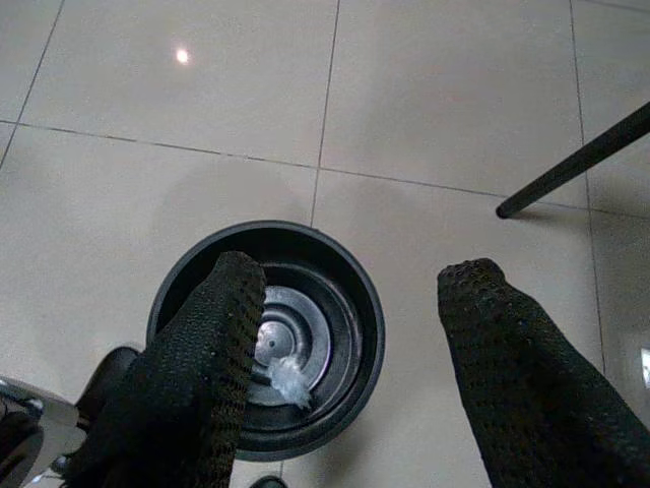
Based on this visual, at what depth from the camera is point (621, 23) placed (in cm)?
87.8

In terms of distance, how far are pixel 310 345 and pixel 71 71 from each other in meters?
0.610

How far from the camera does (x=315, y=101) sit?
2.411 feet

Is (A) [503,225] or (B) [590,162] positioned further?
(A) [503,225]

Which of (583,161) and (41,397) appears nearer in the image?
(41,397)

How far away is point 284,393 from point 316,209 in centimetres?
28.9

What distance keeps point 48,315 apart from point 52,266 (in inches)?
2.85

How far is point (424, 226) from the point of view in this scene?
0.692 m

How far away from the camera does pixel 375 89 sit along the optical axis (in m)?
0.754

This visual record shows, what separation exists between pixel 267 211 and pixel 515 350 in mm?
620

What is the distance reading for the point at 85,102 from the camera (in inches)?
27.01

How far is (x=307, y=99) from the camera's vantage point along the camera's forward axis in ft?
2.407

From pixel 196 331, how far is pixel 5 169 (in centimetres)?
76.0

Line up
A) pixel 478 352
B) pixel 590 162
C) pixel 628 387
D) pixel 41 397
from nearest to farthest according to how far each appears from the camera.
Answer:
pixel 478 352
pixel 41 397
pixel 590 162
pixel 628 387

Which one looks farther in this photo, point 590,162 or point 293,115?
point 293,115

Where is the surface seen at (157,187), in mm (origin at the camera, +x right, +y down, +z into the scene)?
(-269, -84, 663)

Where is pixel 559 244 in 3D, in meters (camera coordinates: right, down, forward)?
(0.407, 0.008, 0.710)

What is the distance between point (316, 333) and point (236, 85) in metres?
0.452

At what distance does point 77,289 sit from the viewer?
608 mm

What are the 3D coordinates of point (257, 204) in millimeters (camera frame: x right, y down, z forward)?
(-110, -57, 673)

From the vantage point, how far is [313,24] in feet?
2.551

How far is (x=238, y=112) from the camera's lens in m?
0.713

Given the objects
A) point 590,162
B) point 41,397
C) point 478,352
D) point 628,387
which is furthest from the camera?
point 628,387
